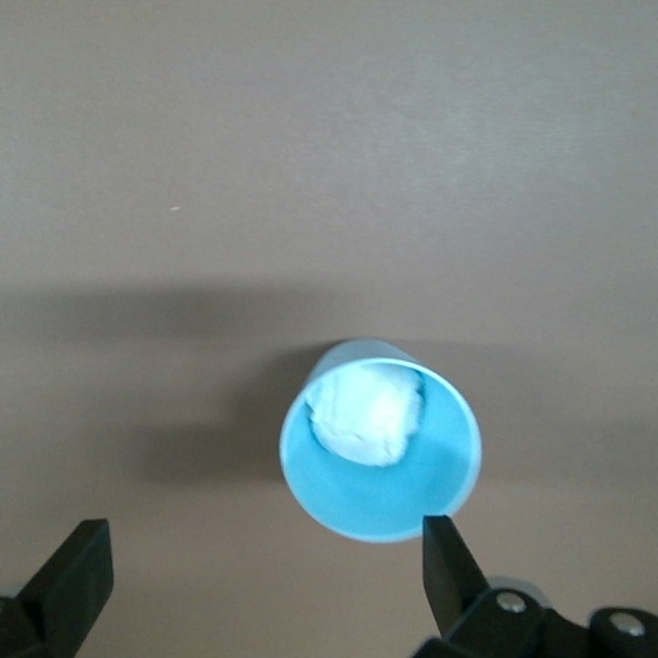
The cup at x=369, y=503: left or right of the hand? Right for the cup at x=369, y=503.
What's the approach distance from the fingertips to the cup at x=369, y=503? 2.7 inches ahead.
